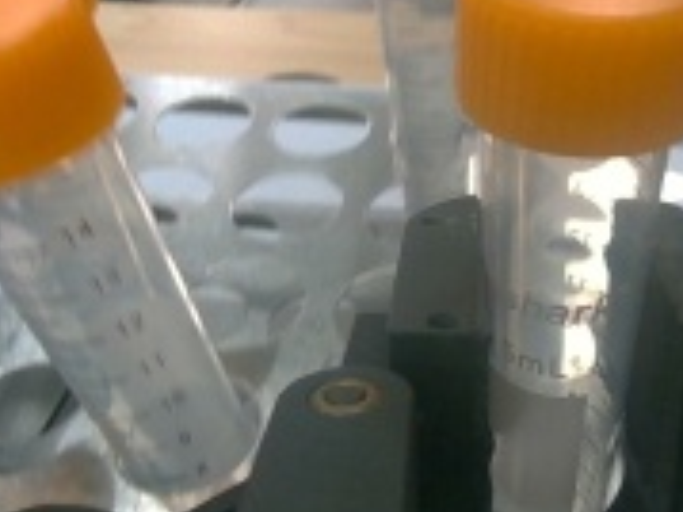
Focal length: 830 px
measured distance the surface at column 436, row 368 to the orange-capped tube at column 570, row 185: 0.02 m
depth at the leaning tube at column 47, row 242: 0.07 m
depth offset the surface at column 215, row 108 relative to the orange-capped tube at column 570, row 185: 0.11 m
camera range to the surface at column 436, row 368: 0.08 m
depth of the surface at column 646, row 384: 0.08 m
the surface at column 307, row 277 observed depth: 0.12 m
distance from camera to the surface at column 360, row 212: 0.14 m
